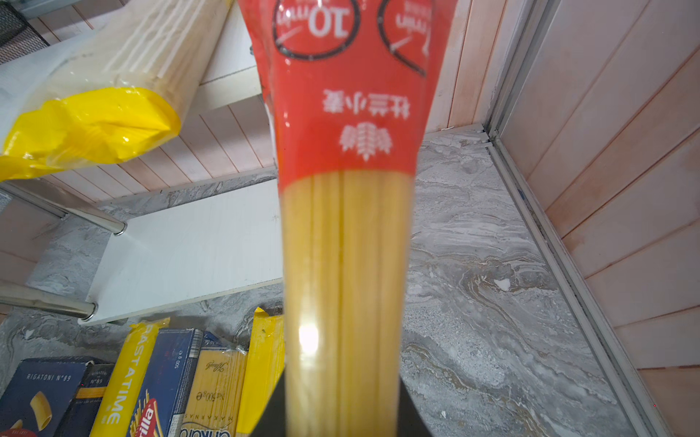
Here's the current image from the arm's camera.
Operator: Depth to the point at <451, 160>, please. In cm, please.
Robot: The camera is 51.0 cm from the point at <451, 160>.
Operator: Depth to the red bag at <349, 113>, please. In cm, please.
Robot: The camera is 5.0 cm from the red bag at <349, 113>.
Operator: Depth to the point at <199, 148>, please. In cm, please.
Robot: The camera is 59.4 cm from the point at <199, 148>.
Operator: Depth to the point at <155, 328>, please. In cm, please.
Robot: The camera is 42.7 cm from the point at <155, 328>.
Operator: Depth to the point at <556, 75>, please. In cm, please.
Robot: The camera is 39.0 cm from the point at <556, 75>.
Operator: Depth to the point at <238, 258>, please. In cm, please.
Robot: The camera is 42.0 cm from the point at <238, 258>.
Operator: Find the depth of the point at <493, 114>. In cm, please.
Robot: I'd estimate 52.0 cm.
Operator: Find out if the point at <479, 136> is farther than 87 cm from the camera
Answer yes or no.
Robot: no
